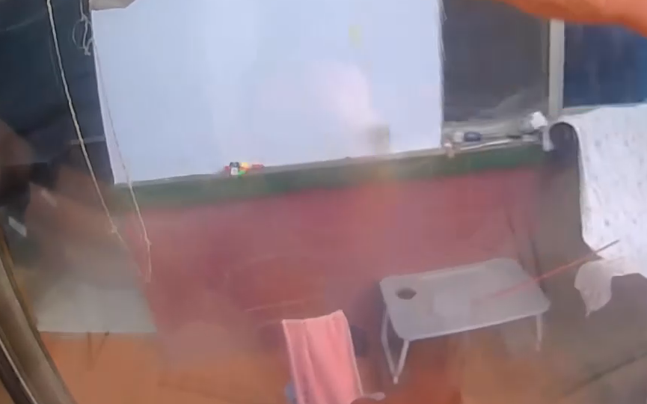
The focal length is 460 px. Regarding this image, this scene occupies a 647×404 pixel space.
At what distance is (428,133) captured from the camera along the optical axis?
61.90 inches

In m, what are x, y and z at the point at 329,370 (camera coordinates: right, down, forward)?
(0.005, 0.487, 1.272)

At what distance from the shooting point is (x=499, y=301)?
157.5 cm

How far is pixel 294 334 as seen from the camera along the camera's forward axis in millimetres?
1242

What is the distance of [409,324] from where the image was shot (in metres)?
1.647

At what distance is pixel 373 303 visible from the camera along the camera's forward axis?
5.416 feet

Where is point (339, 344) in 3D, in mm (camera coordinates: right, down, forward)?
(35, 406, 1277)

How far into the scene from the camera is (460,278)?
5.224 ft

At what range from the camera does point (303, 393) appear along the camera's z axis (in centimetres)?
126.9

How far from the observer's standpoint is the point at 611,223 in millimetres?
1483

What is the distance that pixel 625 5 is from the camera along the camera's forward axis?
18.5cm
